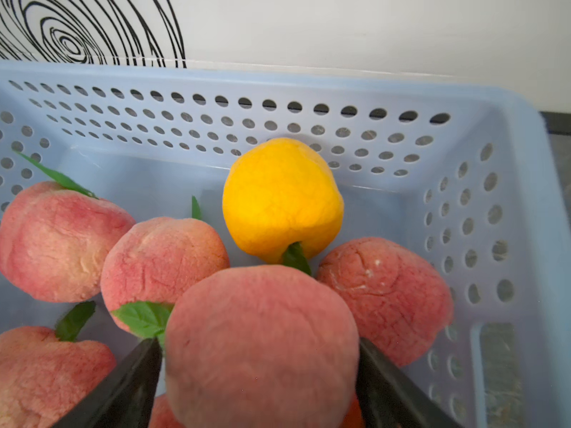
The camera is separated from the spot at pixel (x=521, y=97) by 119 millimetres.
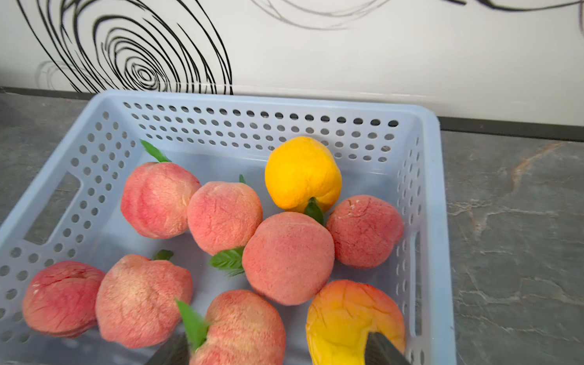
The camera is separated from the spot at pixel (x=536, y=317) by 216 millimetres.
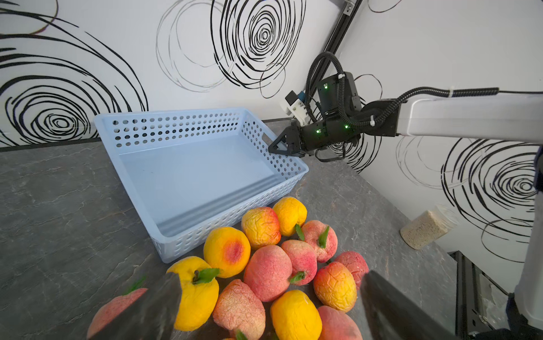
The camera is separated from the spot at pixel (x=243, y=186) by 444 millimetres.
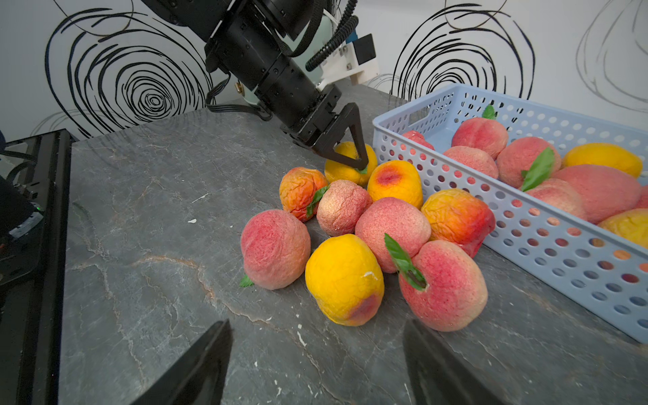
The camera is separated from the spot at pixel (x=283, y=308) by 224 millimetres.
